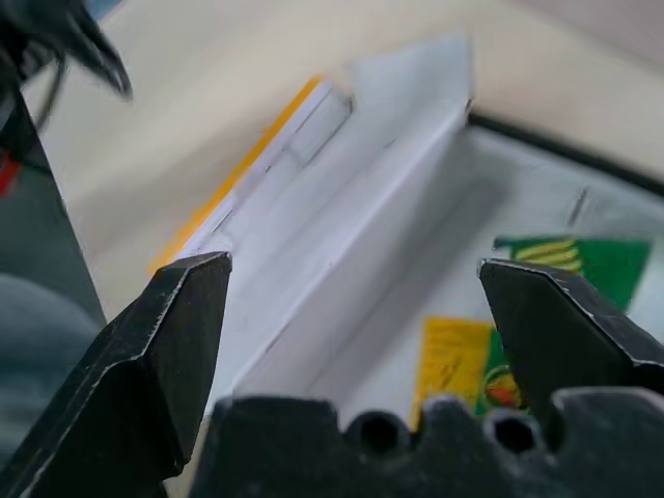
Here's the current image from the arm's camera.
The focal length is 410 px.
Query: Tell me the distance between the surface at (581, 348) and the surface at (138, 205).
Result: ~12.9 inches.
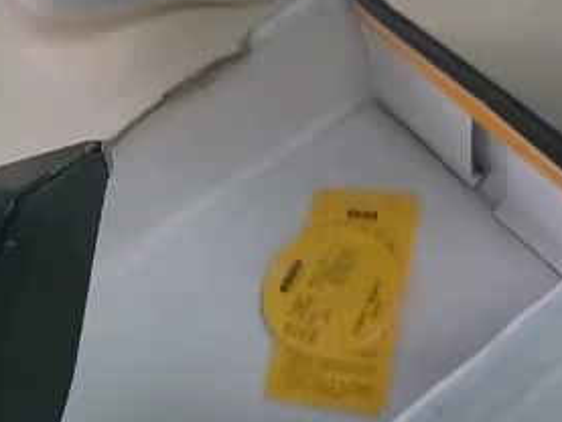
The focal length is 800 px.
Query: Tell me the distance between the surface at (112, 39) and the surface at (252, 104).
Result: ~3.7 inches.
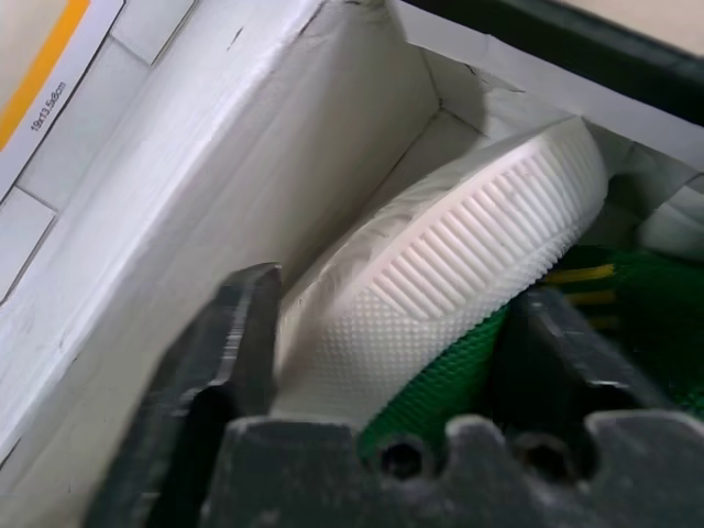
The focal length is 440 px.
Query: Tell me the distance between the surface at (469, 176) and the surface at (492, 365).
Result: ~1.4 inches.
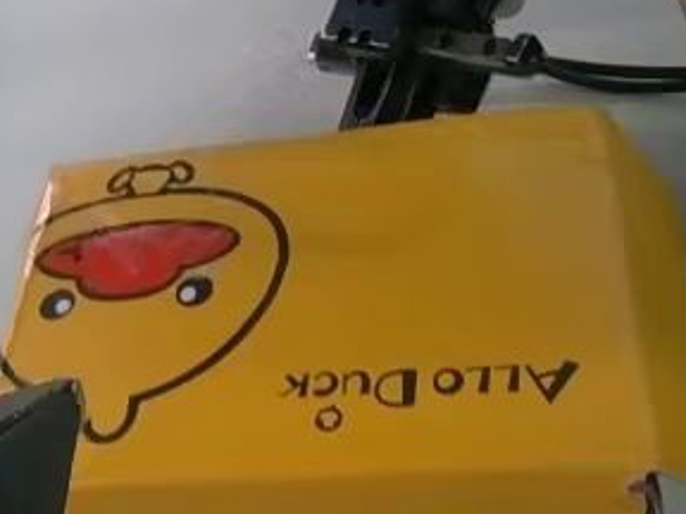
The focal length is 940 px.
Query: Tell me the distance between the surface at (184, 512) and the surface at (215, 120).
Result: ~8.7 inches.
